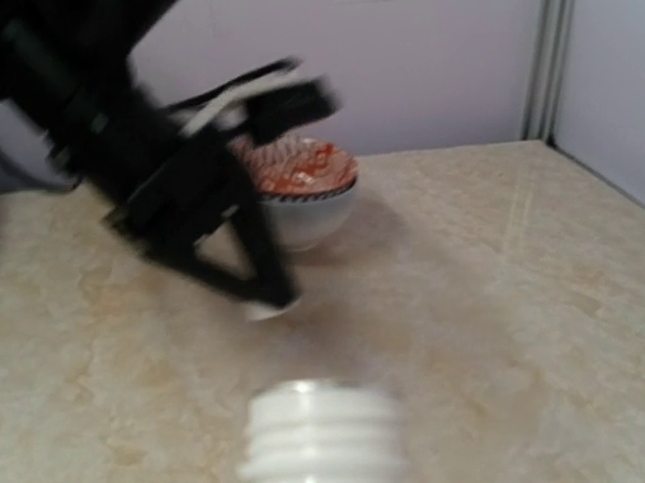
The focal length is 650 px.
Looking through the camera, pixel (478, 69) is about 0.82 m away.
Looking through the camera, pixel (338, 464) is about 0.08 m away.
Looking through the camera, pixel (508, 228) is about 0.62 m away.
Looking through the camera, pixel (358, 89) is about 0.78 m away.
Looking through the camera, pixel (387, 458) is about 0.08 m away.
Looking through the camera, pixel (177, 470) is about 0.35 m away.
